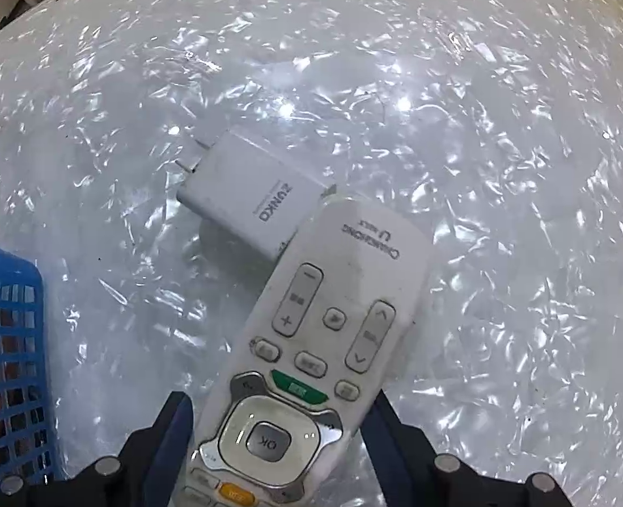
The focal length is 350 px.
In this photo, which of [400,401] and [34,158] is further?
[34,158]

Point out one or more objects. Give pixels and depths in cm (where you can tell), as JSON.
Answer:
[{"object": "white remote", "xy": [320, 340], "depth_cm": 9.8}, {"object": "white charger", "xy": [252, 198]}]

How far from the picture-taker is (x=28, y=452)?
0.157m

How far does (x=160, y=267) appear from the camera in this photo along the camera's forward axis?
0.224 metres

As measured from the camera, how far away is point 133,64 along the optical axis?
268mm

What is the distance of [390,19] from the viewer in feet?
0.862

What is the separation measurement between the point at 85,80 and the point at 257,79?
7.43 inches

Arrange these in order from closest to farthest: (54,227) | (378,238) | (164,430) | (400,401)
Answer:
(164,430), (378,238), (400,401), (54,227)

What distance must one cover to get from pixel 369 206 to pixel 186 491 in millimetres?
108

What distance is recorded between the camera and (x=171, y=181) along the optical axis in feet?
0.778

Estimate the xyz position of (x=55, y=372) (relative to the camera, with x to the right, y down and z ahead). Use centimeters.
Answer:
(-20.3, 8.8, 21.0)

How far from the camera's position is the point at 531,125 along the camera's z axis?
235mm

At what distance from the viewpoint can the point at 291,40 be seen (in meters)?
0.261

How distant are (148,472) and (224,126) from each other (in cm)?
23.5

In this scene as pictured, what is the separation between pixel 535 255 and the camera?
8.44 inches

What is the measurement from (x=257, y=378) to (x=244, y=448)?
0.022 meters

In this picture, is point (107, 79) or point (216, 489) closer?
point (216, 489)

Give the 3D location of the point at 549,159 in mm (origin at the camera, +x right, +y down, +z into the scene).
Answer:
(194, -84, 229)
